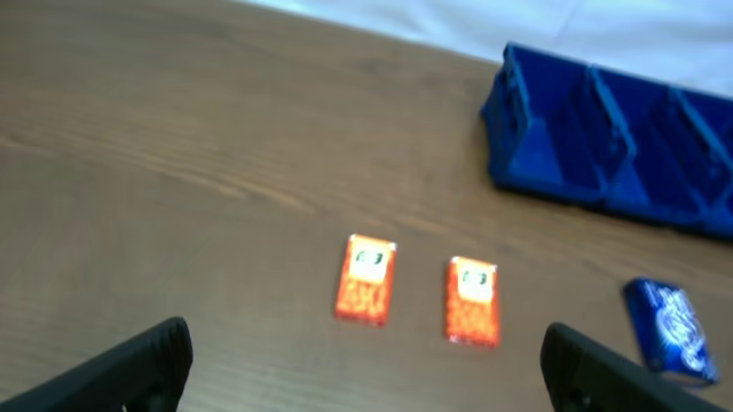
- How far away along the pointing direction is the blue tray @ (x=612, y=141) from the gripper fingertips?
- The blue tray @ (x=612, y=141) lies ahead of the gripper tips, along the gripper axis, by 10.8 in.
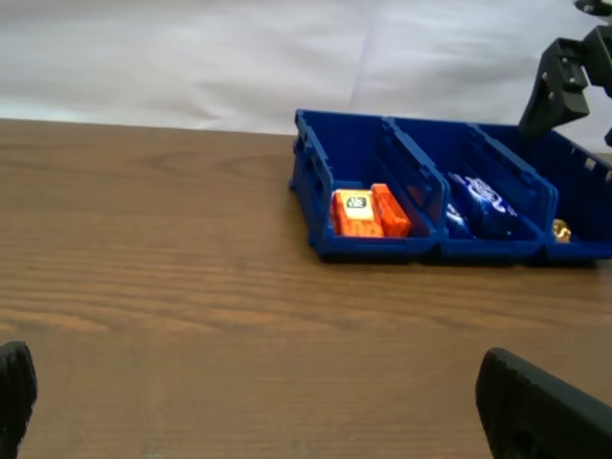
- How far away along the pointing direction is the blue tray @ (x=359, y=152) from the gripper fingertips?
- The blue tray @ (x=359, y=152) lies ahead of the gripper tips, along the gripper axis, by 16.3 in.
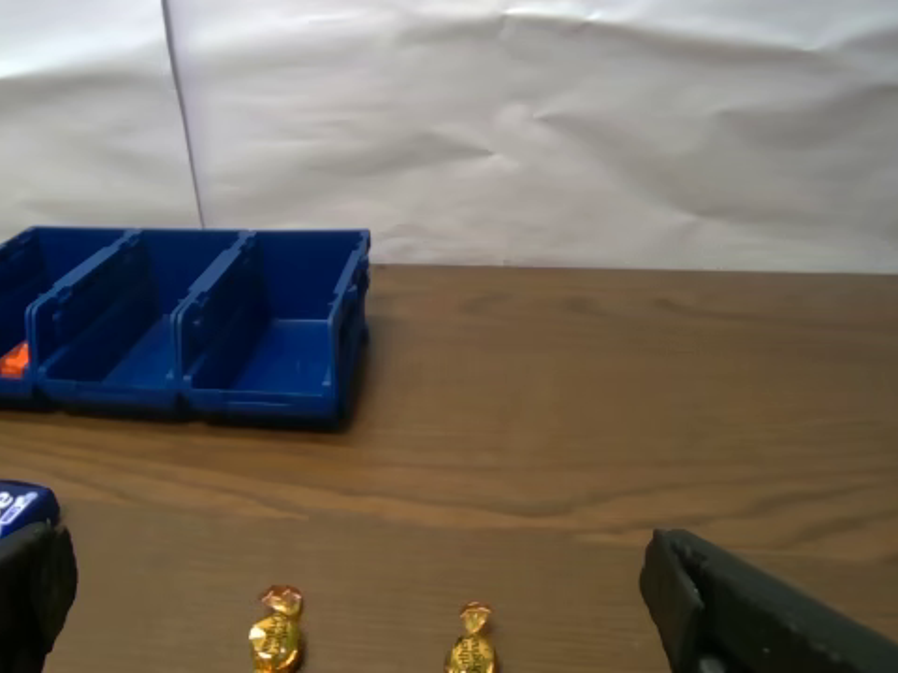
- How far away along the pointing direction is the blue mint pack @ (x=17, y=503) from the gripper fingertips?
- The blue mint pack @ (x=17, y=503) lies ahead of the gripper tips, along the gripper axis, by 6.3 in.
